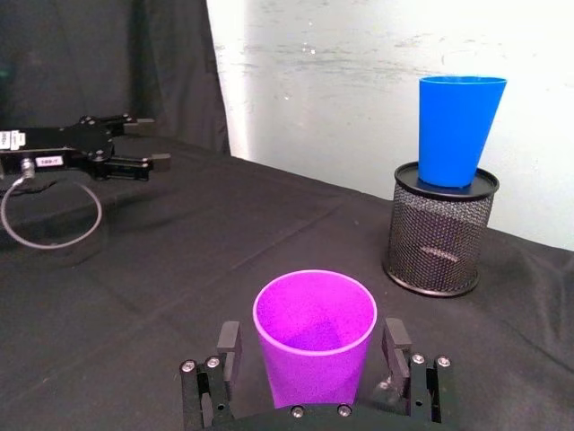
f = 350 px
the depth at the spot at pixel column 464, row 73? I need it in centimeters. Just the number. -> 64.8
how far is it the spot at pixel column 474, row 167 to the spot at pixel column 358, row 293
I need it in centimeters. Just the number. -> 19.0
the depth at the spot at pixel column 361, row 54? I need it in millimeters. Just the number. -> 762
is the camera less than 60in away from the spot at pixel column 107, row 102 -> yes
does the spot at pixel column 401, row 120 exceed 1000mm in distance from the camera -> no
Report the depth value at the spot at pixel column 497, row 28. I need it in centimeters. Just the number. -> 59.2
